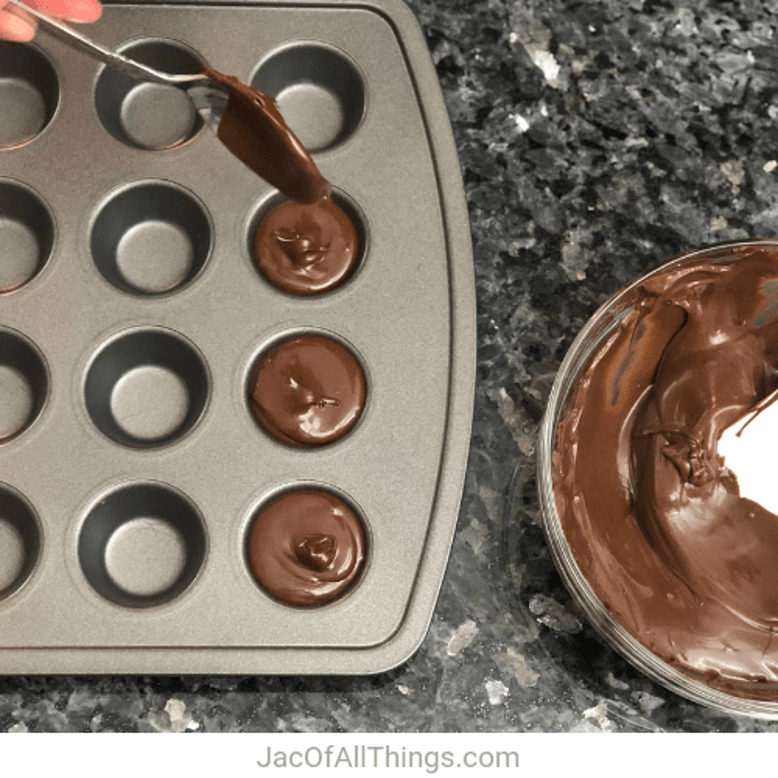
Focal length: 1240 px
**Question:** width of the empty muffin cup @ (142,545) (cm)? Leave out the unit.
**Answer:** 4.7

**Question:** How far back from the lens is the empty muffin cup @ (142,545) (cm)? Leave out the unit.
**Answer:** 45.5

